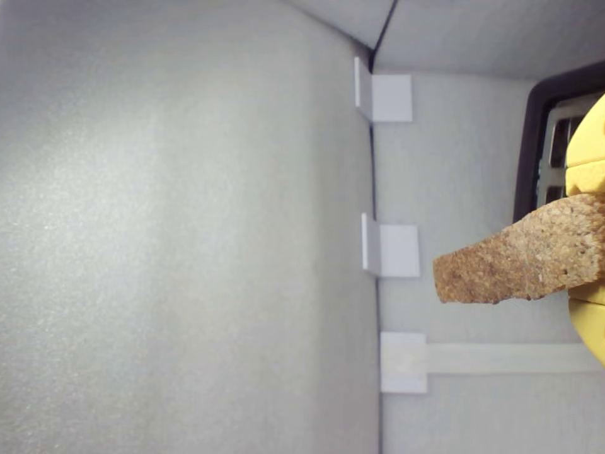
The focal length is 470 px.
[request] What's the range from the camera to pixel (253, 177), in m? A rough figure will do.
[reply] Around 0.48m
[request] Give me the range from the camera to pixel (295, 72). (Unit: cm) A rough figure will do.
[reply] Around 57cm
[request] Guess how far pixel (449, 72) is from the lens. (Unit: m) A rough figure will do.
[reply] Around 0.74m
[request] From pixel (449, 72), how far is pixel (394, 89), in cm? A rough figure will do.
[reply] Around 10cm
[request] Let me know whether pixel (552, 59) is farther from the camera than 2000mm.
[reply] Nope
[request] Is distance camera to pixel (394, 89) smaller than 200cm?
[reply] Yep
